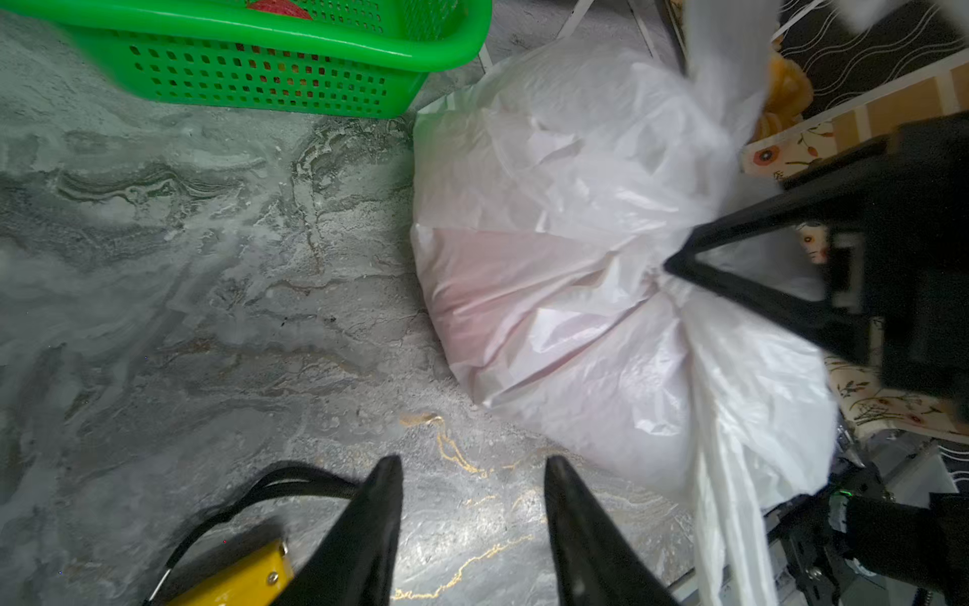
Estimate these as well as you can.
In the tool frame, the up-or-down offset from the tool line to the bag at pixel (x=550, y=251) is 28 mm up.
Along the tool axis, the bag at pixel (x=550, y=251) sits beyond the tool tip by 90 mm.
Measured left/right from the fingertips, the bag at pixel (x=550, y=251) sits 38 mm right.
